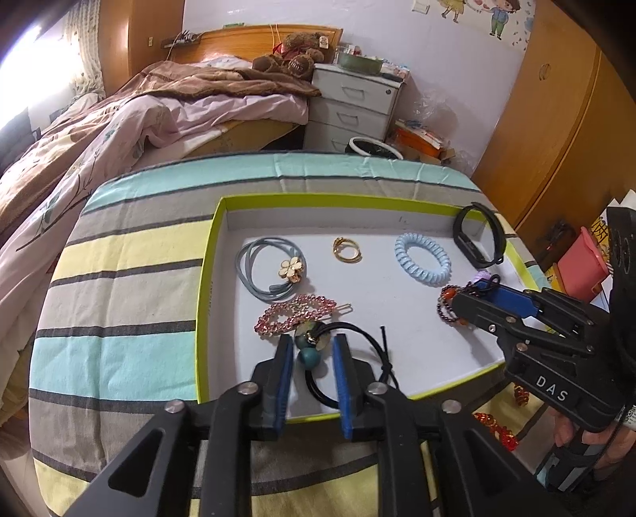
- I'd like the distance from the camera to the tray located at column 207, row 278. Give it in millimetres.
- 131 mm
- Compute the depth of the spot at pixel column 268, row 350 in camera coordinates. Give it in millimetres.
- 137 mm
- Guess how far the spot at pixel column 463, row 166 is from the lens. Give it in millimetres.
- 1260 mm
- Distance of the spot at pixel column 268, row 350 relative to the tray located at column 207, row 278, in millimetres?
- 55 mm
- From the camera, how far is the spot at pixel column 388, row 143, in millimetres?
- 1103 mm
